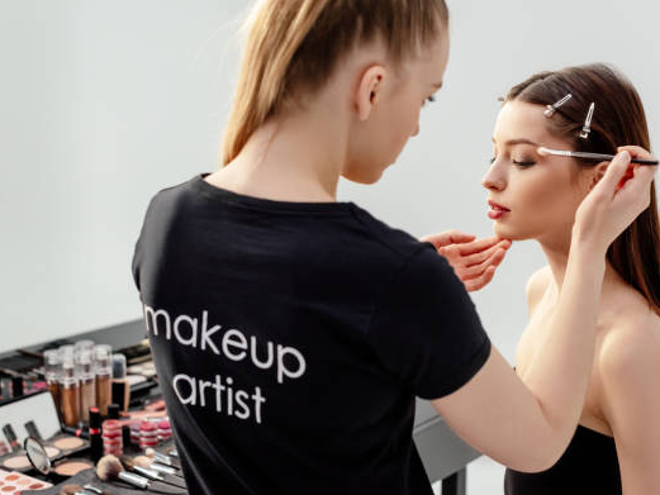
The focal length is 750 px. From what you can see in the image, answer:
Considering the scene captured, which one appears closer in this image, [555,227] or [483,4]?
[555,227]

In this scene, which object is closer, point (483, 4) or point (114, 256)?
point (483, 4)

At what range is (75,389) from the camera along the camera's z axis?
5.06 feet

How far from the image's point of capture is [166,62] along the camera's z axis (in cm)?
336

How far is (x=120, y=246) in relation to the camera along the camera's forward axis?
11.1 ft

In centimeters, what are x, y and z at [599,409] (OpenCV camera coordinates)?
(33, 20, 93)

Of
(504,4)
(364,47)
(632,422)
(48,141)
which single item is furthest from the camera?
(48,141)

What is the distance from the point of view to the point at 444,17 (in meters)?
0.63

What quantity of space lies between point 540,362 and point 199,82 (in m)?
3.01

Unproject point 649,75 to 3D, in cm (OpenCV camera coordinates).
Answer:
(94, -51, 222)

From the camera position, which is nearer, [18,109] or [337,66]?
[337,66]

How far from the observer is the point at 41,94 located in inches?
119

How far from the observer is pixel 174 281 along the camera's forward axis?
0.65m

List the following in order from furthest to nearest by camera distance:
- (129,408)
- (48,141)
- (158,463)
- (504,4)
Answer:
1. (48,141)
2. (504,4)
3. (129,408)
4. (158,463)

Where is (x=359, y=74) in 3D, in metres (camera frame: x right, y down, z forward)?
(0.02, -0.14, 0.60)

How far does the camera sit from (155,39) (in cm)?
331

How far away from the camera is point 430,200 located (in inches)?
115

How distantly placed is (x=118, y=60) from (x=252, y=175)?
284 cm

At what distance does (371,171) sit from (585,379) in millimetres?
269

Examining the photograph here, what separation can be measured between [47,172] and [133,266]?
2.55 m

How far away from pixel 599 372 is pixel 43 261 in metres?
2.73

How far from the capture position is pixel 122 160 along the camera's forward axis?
10.8 feet

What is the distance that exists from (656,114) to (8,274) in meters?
2.48
